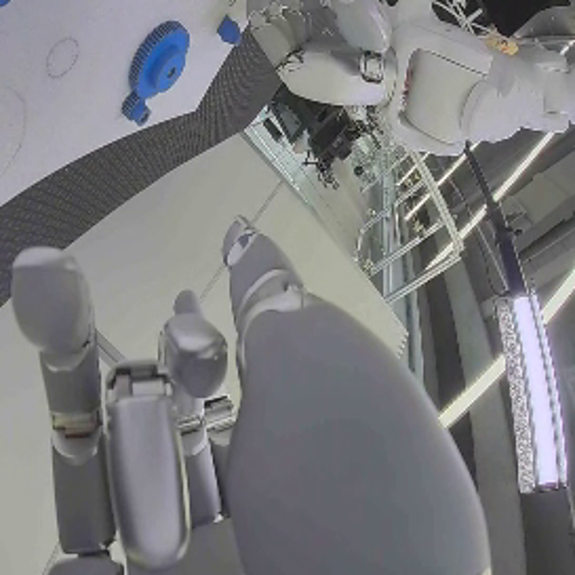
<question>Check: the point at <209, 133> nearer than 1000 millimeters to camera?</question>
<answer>yes</answer>
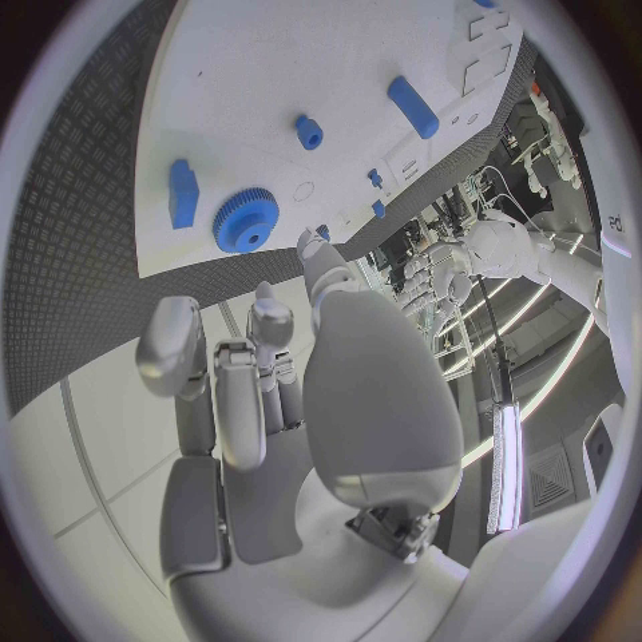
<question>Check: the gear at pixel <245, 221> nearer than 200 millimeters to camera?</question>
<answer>yes</answer>
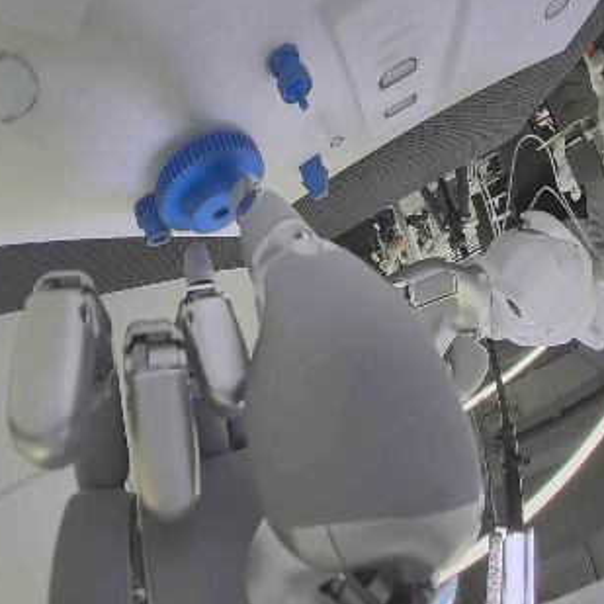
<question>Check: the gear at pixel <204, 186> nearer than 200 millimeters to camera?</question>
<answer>yes</answer>
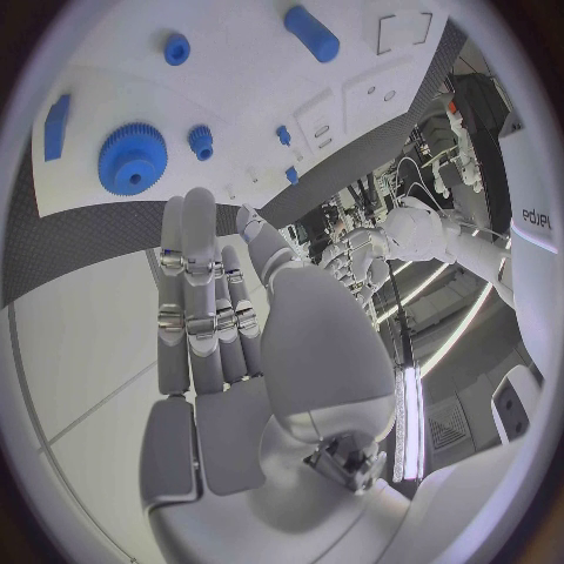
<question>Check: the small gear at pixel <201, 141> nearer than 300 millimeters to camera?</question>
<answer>yes</answer>
